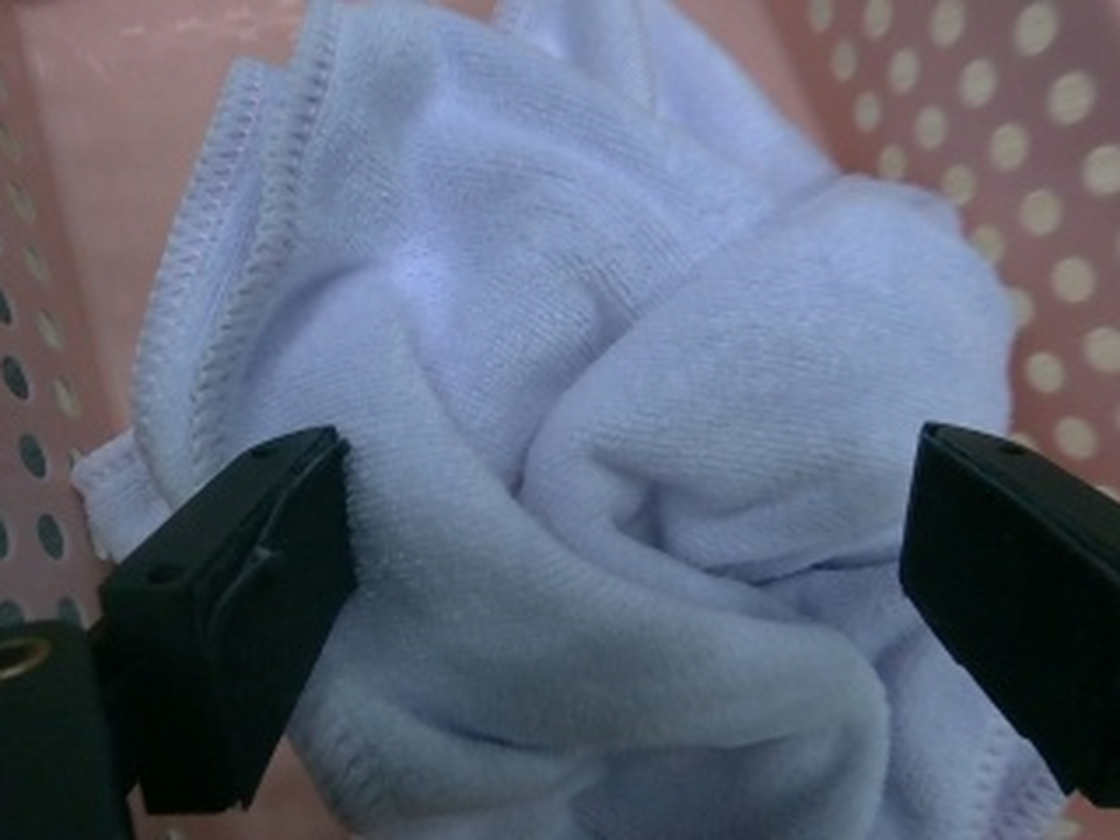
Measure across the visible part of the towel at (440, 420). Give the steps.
Real size ≈ 17.3 cm
Edges: (131, 420), (1006, 420)
Size in the image = 1006 − 131 = 875 px
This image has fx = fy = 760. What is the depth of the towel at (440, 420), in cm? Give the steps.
Depth = focal length × real size / size in the image = 760 × 17.3 / 875 = 15.0 cm
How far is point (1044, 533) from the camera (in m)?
0.076
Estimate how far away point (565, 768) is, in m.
0.135
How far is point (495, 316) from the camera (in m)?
0.156
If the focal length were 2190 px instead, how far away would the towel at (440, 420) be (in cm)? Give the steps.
Depth = focal length × real size / size in the image = 2190 × 17.3 / 875 = 43.3 cm
